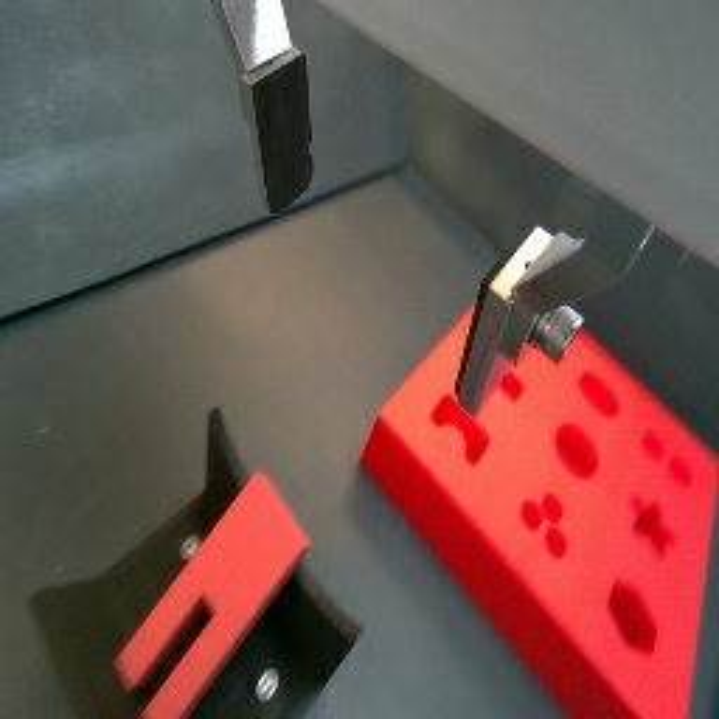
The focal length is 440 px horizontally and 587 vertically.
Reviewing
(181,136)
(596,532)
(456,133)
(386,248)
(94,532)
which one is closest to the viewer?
(94,532)

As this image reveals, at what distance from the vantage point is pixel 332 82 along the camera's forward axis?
514 millimetres

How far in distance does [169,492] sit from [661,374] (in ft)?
1.62

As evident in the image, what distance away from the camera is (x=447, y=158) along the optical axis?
1.868ft

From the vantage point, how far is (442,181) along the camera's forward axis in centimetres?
58.0

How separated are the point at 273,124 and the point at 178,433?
0.718ft

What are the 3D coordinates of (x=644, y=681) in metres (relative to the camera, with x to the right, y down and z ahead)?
(0.177, 0.146, 0.263)

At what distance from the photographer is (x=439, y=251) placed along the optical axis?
0.52 m

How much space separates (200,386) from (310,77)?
30.6 centimetres

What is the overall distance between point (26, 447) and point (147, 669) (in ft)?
0.47

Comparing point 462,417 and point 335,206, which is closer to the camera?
point 462,417

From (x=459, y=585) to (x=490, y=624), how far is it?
0.092 feet

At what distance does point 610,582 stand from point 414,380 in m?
0.17

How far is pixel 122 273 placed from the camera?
36.4cm

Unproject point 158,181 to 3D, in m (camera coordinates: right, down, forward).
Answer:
(-0.169, -0.118, 0.383)

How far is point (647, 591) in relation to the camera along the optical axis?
297 mm

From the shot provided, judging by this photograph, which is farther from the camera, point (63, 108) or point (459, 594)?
point (63, 108)

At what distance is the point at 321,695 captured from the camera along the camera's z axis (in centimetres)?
25.6

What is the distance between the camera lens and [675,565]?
315 mm

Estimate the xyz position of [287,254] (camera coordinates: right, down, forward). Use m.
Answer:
(-0.064, -0.080, 0.443)

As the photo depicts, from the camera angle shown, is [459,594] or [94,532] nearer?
[94,532]

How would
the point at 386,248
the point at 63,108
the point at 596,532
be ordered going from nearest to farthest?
the point at 596,532 < the point at 63,108 < the point at 386,248

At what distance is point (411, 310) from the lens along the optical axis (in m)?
0.45
